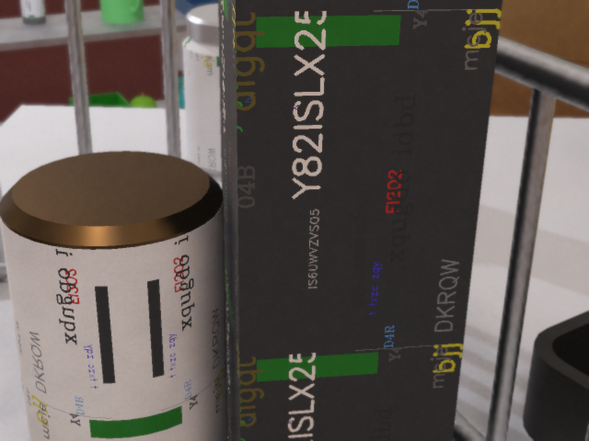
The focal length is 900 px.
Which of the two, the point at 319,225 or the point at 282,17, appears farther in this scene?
the point at 319,225

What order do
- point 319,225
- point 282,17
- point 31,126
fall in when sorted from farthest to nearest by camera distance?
point 31,126 > point 319,225 > point 282,17

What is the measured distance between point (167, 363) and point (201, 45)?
0.339 metres

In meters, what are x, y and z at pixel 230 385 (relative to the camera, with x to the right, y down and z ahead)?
(-0.023, 0.058, 0.317)

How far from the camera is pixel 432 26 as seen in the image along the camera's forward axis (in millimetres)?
229

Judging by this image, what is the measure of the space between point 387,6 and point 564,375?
0.562 ft

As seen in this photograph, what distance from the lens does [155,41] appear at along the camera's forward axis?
3.544 meters

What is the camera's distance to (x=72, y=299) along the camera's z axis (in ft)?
0.812

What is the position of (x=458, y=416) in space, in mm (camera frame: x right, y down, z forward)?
(63, 76, 346)

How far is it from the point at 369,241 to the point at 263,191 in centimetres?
3.4

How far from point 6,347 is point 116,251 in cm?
19.2

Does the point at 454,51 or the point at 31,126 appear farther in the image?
the point at 31,126

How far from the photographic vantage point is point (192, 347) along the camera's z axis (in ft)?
0.876

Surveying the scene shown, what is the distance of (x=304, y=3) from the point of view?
22.1 centimetres

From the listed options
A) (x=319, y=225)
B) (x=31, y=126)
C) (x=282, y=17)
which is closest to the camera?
(x=282, y=17)

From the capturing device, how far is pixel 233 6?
22.7 cm

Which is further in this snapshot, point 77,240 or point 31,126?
point 31,126

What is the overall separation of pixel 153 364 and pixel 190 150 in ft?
1.164

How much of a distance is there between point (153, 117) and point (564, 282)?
363mm

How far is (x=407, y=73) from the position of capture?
0.764 feet

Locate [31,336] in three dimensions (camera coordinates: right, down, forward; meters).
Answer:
(-0.077, 0.034, 0.261)

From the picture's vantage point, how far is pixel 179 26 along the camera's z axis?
1822 mm

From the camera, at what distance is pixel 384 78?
0.233m
